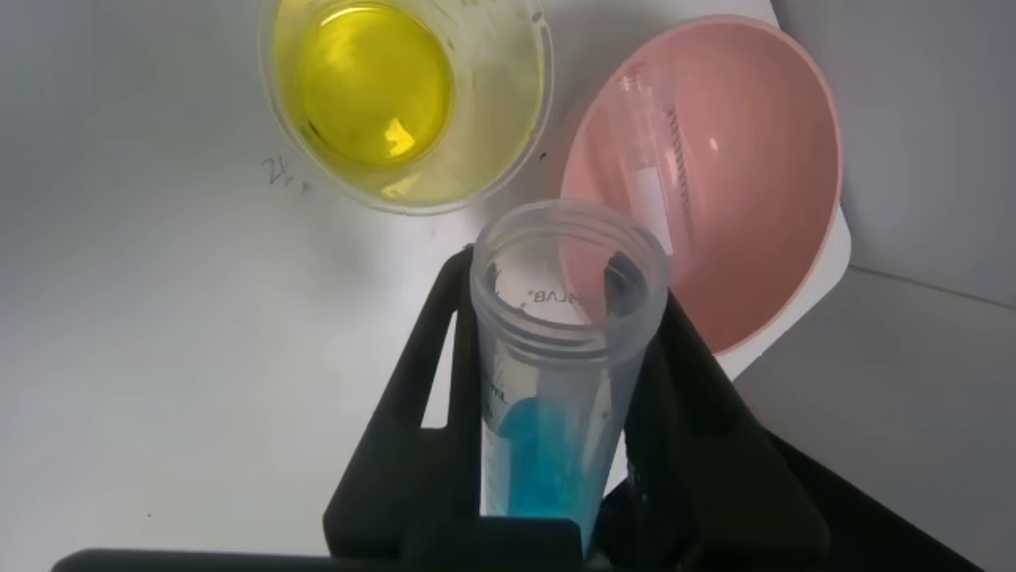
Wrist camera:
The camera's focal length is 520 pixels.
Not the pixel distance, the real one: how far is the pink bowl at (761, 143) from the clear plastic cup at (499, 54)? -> I get 14.0 centimeters.
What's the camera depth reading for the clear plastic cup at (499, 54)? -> It's about 24.6 centimeters away.
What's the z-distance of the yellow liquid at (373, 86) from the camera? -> About 22.7 centimeters from the camera.
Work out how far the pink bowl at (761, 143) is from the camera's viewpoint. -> The depth is 26.2 centimeters.
